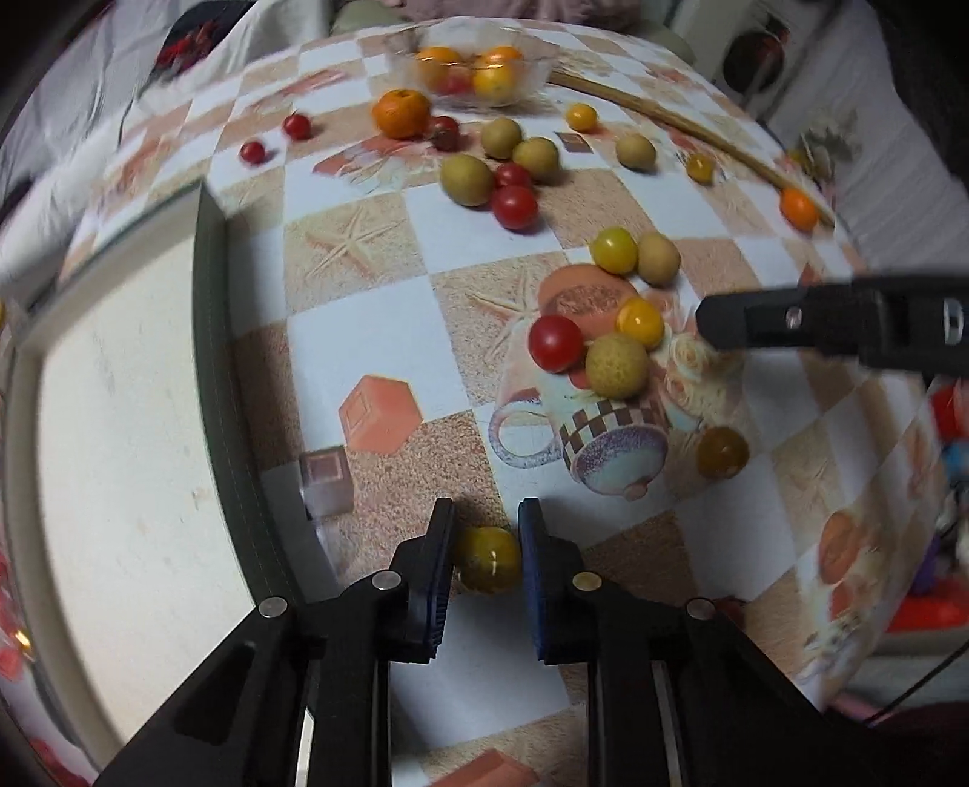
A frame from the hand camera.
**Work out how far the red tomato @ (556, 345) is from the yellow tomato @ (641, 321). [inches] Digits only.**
1.5

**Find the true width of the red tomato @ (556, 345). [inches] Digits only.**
0.8

